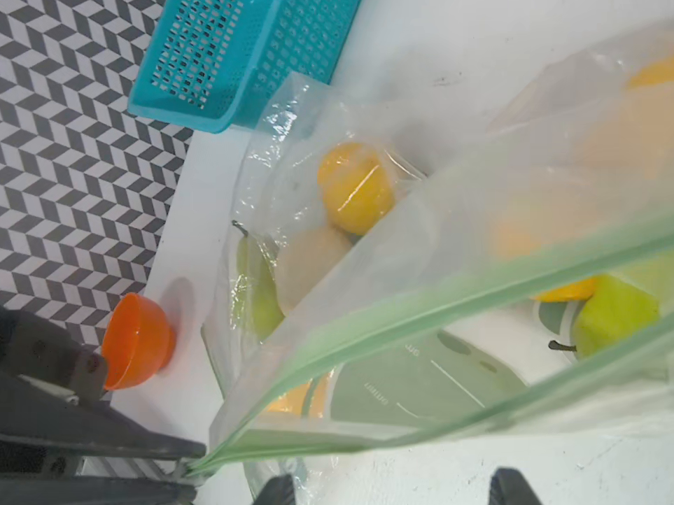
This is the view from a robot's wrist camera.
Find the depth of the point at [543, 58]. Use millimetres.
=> 321
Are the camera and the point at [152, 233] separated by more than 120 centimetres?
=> no
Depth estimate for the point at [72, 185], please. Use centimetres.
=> 66.3
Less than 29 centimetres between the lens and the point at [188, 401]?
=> no
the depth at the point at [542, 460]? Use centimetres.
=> 26.3
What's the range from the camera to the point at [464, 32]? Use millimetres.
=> 379
